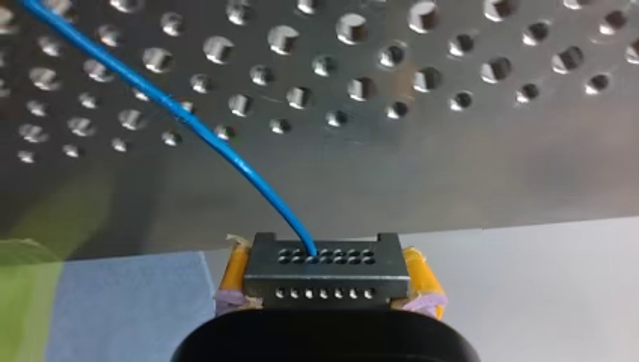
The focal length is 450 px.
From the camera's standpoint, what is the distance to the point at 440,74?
13.9cm

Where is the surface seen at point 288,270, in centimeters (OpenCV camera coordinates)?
(-0.9, 2.1, 12.3)

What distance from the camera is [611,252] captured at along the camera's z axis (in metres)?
0.52

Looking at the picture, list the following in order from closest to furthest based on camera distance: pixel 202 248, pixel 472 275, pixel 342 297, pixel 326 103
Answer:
pixel 342 297 → pixel 326 103 → pixel 202 248 → pixel 472 275

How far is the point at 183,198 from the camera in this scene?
18.8cm

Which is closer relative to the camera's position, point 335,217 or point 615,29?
point 615,29

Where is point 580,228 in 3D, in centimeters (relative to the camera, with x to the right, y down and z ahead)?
(29.1, 3.9, 51.1)

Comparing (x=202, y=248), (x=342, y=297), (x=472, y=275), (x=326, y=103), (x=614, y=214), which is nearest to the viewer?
(x=342, y=297)

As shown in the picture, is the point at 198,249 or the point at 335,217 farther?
the point at 198,249

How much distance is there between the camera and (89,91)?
15.0 cm

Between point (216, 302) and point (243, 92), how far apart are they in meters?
0.07

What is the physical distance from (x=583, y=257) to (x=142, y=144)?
526mm

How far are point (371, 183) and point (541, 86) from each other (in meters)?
0.07

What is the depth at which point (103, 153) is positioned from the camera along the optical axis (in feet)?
0.56

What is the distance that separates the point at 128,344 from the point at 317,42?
0.39m

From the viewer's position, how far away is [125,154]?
17.1 centimetres

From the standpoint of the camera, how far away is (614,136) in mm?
153

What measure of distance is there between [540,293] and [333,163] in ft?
1.57

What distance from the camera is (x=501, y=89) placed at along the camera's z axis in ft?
0.46

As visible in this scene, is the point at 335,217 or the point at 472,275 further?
the point at 472,275

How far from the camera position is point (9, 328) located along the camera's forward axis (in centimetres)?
23.9

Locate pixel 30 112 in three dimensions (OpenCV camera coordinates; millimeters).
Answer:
(-101, -28, 158)

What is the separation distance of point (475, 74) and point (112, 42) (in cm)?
11.0
